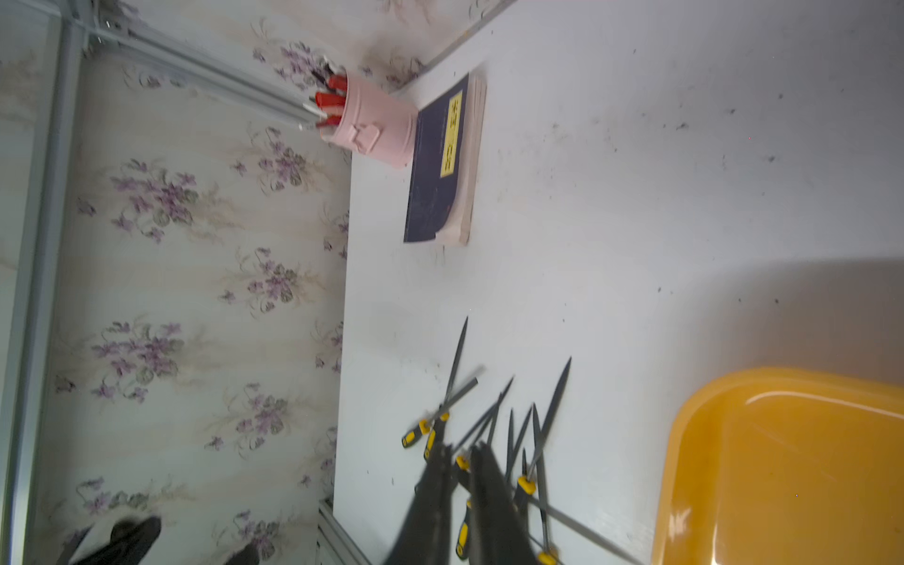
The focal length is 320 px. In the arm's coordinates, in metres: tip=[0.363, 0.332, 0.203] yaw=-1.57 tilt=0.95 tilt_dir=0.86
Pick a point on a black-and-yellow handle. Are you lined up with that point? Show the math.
Black-and-yellow handle: pixel (422, 428)
Going straight down, the gripper lands at: (654, 376)
Error right in the picture ≈ -0.256 m
Error up in the picture ≈ -0.094 m
Picture right, in the arm's axes = (cos(yaw), sin(yaw)) = (cos(-1.57), sin(-1.57)) = (0.001, -1.000)
Picture up, in the arm's axes = (-sin(yaw), cos(yaw)) = (1.000, 0.001)
Move = error right × picture right + error up × picture up = -0.256 × (0.001, -1.000) + (-0.094) × (1.000, 0.001) = (-0.094, 0.256) m
Goal = tip + move = (0.363, 0.332) + (-0.094, 0.256) = (0.269, 0.588) m
Distance to move = √((-0.094)² + 0.256²) = 0.273 m
Lined up (within 0.02 m)? 0.273 ≥ 0.02, so no
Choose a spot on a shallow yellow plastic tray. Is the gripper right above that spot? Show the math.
Shallow yellow plastic tray: pixel (783, 481)
Going straight down, the gripper lands at: (654, 376)
Error right in the picture ≈ 0.063 m
Error up in the picture ≈ -0.046 m
Picture right, in the arm's axes = (cos(yaw), sin(yaw)) = (cos(-1.57), sin(-1.57)) = (0.001, -1.000)
Picture up, in the arm's axes = (-sin(yaw), cos(yaw)) = (1.000, 0.001)
Move = error right × picture right + error up × picture up = 0.063 × (0.001, -1.000) + (-0.046) × (1.000, 0.001) = (-0.046, -0.063) m
Goal = tip + move = (0.363, 0.332) + (-0.046, -0.063) = (0.317, 0.269) m
Distance to move = √((-0.046)² + (-0.063)²) = 0.078 m
Lined up (within 0.02 m)? 0.078 ≥ 0.02, so no
